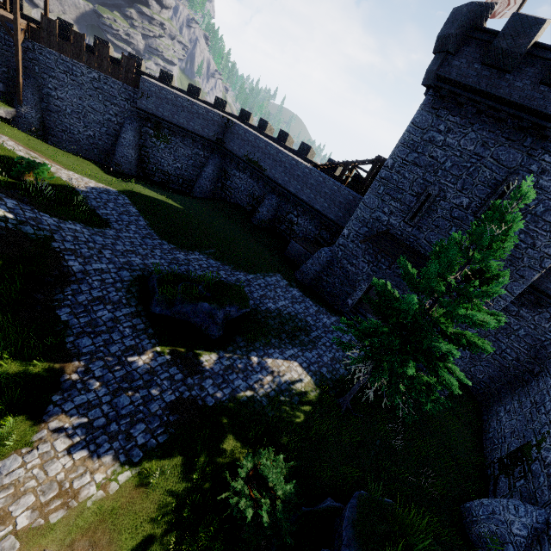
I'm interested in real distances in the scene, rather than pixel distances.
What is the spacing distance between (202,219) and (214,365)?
1378 cm

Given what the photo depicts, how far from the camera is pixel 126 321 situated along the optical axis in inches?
448

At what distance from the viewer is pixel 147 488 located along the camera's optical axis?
7.68 metres

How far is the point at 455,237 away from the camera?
9164mm

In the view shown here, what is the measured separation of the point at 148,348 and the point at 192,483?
500cm

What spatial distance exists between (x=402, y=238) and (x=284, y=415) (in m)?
12.4

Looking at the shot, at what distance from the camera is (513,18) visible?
38.7ft

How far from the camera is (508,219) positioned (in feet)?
26.0

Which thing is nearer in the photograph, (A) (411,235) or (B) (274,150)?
(A) (411,235)

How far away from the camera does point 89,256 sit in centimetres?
1273

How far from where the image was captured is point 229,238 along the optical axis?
21.2 meters

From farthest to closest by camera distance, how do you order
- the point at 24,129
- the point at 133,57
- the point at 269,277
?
the point at 133,57, the point at 24,129, the point at 269,277

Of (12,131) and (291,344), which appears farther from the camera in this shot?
(12,131)

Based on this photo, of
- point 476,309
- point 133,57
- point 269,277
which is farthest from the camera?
point 133,57

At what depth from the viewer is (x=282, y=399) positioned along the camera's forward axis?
1171 cm

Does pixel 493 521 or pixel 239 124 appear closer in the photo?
pixel 493 521

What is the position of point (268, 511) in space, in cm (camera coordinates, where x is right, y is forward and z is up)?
(-20, 739, -634)

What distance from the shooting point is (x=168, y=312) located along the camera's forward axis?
1203 centimetres

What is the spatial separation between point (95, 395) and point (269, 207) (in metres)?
20.2

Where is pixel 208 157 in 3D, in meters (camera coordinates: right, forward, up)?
(-7.02, 29.00, 12.46)

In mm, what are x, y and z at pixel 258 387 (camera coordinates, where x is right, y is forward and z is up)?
(-708, 11617, -4738)

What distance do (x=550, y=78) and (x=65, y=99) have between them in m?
34.7

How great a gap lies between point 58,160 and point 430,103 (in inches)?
1058
